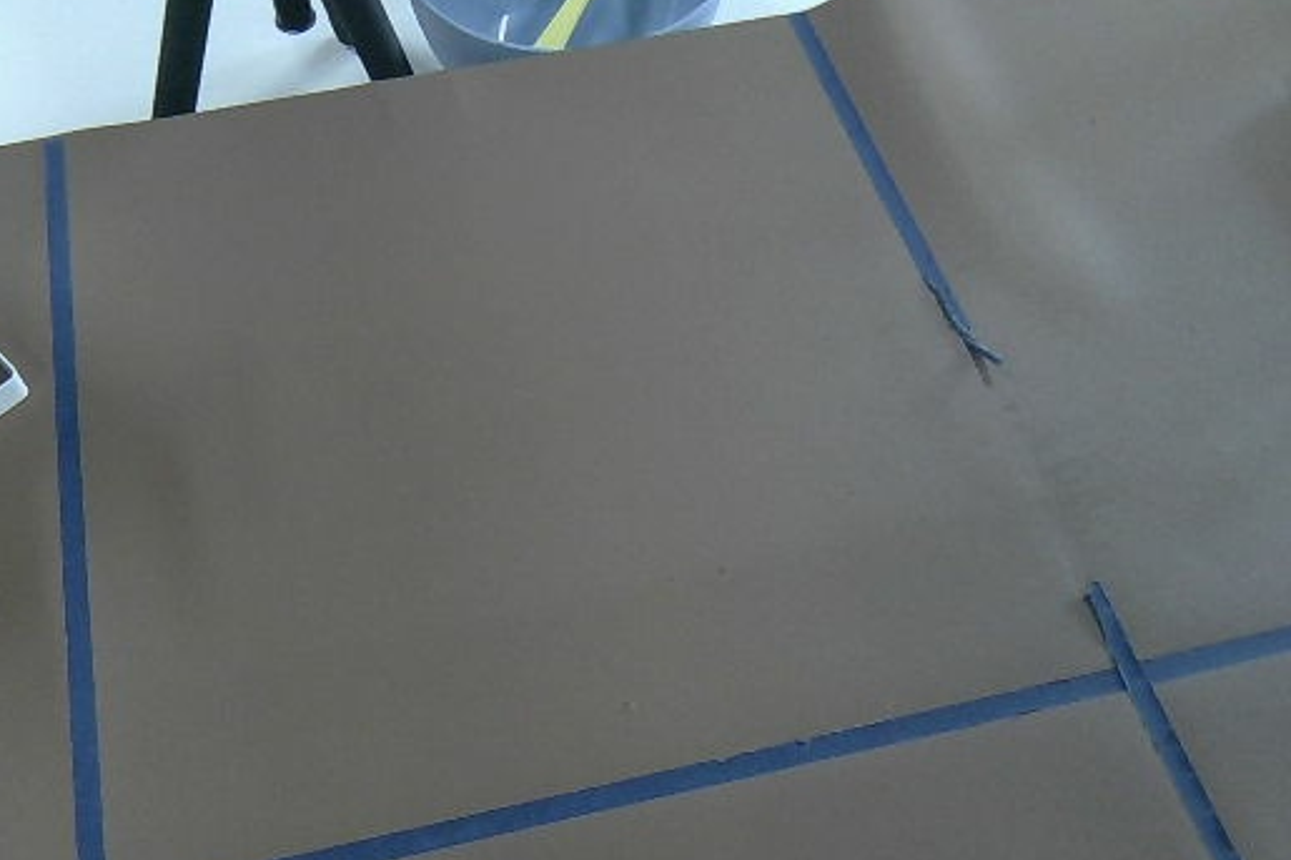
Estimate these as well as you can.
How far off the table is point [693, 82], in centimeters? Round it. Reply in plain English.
It's 0 cm up.
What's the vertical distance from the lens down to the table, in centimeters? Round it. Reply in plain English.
The camera is at 42 cm.
